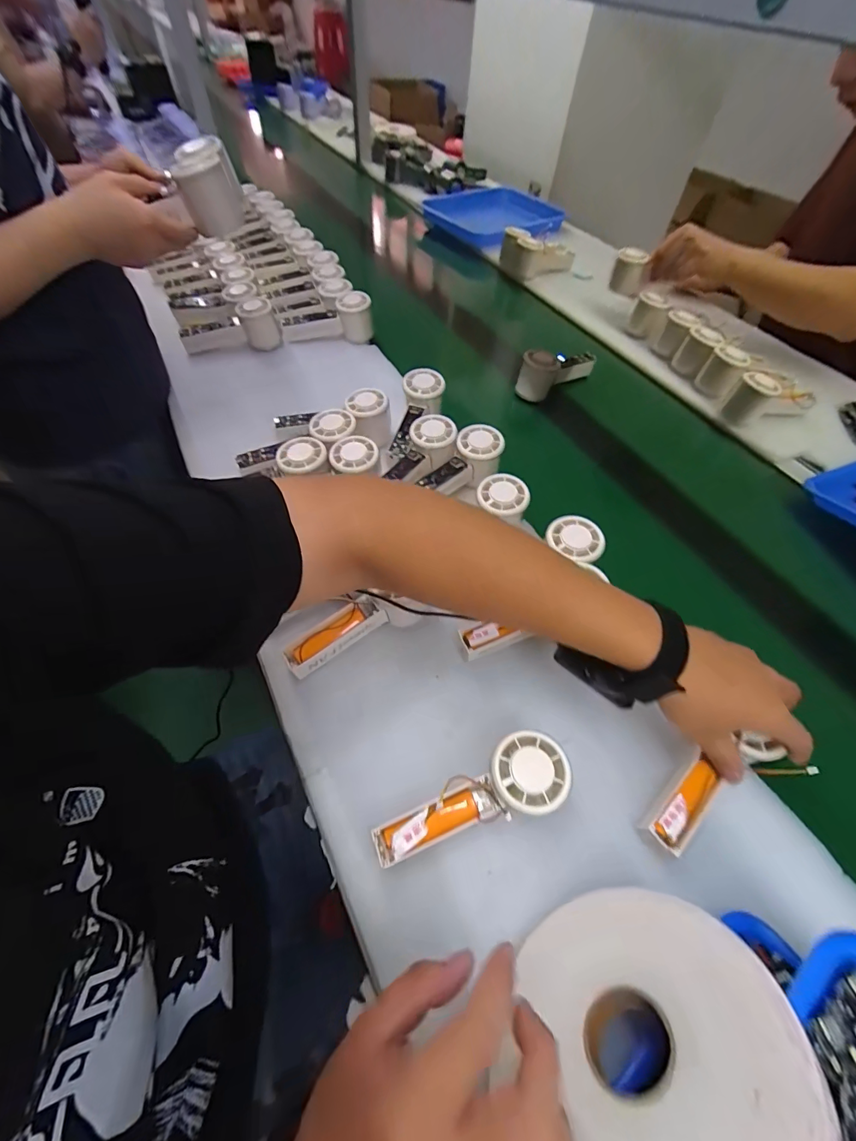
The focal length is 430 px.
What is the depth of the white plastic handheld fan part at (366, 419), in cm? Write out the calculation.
Opposite edges: (379, 390), (379, 448)
Actual size ≈ 7.7 cm
Size in the image = 448 - 390 = 58 px
Distance = focal length * actual size / size in the image = 430 * 7.7 / 58 = 57.1 cm
